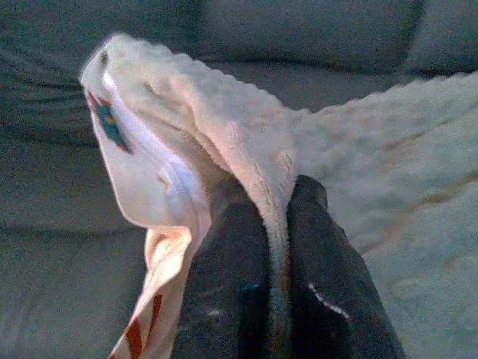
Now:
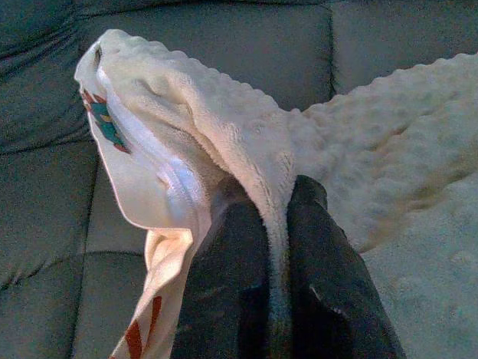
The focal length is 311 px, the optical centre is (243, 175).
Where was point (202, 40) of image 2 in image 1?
[285, 91]
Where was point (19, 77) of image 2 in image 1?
hidden
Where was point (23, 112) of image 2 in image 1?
hidden
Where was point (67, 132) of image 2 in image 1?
hidden
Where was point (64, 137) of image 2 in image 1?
hidden
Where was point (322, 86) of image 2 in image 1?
hidden
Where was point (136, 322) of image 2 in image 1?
on the gripper
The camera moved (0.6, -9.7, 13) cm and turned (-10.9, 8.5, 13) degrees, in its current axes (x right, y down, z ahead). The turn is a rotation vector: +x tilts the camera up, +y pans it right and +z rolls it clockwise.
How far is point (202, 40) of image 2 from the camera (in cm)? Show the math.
Same point in image 1: (285, 91)
Lens distortion: small
Corrected for the turn = (285, 91) rotated by (10.9, -8.5, -13) degrees = (212, 22)
Disparity in y = 22 - 40 = -18 px
Pixels from centre = 22 - 175 = -153 px
Depth = (focal length · move down - pixels from centre · move ahead) / disparity = (311 · (-9.7) - (-153) · 13) / (-18) = (-3016.7 - (-1989)) / (-18) = -1027.7 / (-18) = 57.1 cm
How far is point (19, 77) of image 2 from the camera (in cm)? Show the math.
Same point in image 1: hidden, so can't triangulate
Estimated depth ≈ 52.0 cm
